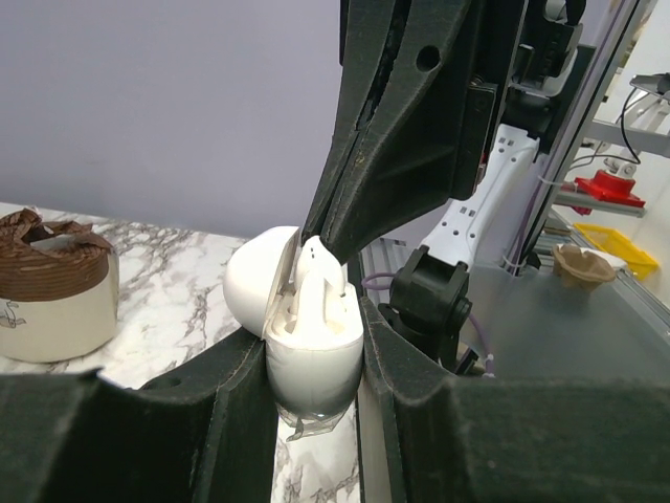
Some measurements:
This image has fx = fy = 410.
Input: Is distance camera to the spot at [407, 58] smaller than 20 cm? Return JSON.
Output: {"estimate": true}
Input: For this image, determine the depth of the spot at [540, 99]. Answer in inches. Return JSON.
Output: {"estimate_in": 19}
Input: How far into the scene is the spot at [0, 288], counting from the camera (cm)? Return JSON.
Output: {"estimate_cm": 37}
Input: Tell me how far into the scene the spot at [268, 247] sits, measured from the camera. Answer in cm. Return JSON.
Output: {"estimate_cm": 10}
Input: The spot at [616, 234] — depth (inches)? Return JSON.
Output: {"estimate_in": 103}
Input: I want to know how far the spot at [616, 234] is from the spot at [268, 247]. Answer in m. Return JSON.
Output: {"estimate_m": 3.10}
